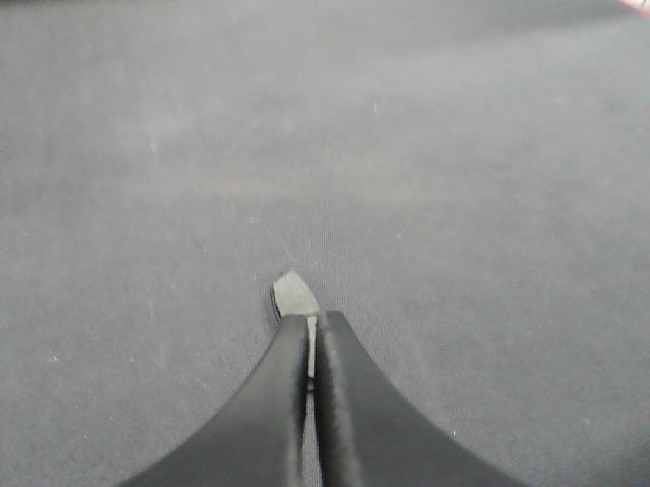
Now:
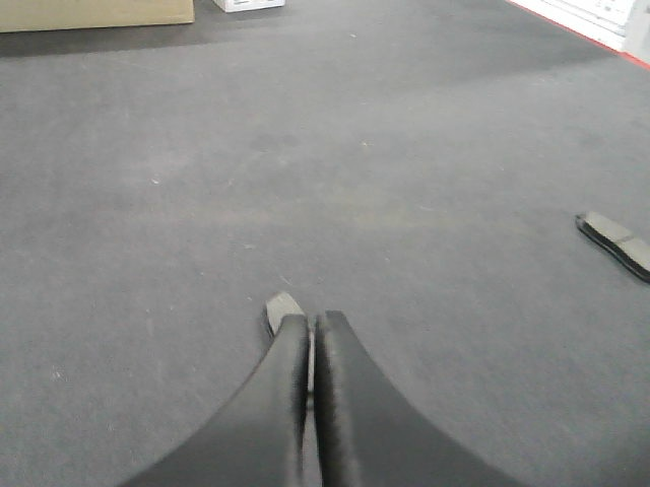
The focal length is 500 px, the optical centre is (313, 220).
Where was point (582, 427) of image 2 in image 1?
[602, 419]
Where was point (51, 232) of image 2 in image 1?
[43, 202]
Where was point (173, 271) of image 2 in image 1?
[174, 246]
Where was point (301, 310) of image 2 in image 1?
[309, 293]
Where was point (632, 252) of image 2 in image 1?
out of view
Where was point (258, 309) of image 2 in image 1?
[265, 289]
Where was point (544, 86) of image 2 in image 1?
[566, 45]
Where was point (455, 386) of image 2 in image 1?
[471, 374]
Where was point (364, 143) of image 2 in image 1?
[374, 106]
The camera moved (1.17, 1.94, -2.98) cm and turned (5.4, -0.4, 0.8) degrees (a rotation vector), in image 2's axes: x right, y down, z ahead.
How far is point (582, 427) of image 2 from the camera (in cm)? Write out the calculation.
Match in image 1: (602, 419)
Lens distortion: small
Without the rotation = (602, 419) rotated by (-5.4, 0.4, -0.8) degrees = (623, 473)
Disparity in y = 473 - 427 = 46 px
Pixels from centre = 473 - 220 = 253 px
Depth = (focal length * move down - pixels from centre * move ahead) / disparity = (500 * 1.94 - 253 * (-2.98)) / 46 = (970 - (-753.94)) / 46 = 1723.94 / 46 = 37.5 cm
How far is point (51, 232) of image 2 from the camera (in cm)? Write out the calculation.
Match in image 1: (43, 202)
Lens distortion: small
Without the rotation = (43, 202) rotated by (-5.4, 0.4, -0.8) degrees = (47, 253)
Disparity in y = 253 - 232 = 21 px
Pixels from centre = 253 - 220 = 33 px
Depth = (focal length * move down - pixels from centre * move ahead) / disparity = (500 * 1.94 - 33 * (-2.98)) / 21 = (970 - (-98.34)) / 21 = 1068.34 / 21 = 50.9 cm
